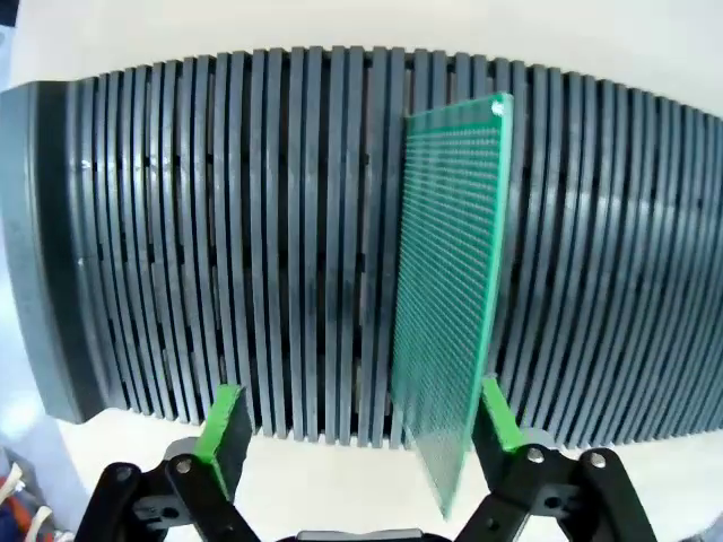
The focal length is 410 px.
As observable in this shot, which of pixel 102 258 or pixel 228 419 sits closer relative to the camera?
pixel 228 419

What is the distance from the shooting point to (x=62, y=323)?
0.170 m

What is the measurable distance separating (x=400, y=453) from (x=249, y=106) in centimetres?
18.7

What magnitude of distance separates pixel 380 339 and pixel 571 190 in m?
0.105

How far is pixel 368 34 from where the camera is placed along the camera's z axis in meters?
0.157

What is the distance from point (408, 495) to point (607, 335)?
14.0 cm

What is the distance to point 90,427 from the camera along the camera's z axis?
0.770 ft

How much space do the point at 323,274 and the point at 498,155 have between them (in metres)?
0.105

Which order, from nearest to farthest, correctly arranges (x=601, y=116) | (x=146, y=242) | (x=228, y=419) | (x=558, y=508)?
(x=558, y=508) → (x=228, y=419) → (x=601, y=116) → (x=146, y=242)

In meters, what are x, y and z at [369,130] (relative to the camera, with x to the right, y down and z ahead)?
(0.003, -0.057, 0.153)

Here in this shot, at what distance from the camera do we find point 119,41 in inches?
6.32

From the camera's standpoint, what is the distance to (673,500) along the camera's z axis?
0.213 metres

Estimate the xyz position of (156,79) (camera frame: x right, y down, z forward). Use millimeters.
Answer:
(-90, -87, 150)

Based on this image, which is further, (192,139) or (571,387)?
(571,387)

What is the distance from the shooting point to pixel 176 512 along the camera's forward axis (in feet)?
0.287

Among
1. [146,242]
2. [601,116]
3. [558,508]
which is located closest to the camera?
[558,508]

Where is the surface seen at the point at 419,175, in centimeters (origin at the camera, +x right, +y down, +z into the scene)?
(2.0, -3.5, 13.8)

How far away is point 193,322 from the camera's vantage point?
0.177 metres

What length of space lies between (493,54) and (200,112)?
0.128 metres

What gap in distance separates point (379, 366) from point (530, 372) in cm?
7.2

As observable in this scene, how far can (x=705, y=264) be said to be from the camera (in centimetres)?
15.2

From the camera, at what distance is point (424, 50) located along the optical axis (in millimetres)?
146

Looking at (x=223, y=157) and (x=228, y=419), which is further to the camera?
(x=223, y=157)
